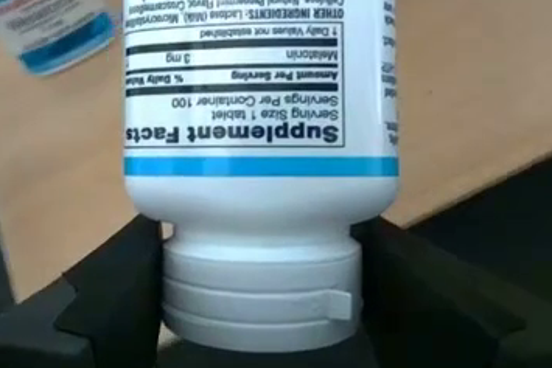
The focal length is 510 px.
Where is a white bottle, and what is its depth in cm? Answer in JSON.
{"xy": [254, 65], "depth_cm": 8.0}
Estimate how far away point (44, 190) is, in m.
0.217
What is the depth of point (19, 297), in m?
0.200
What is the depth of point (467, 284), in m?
0.070
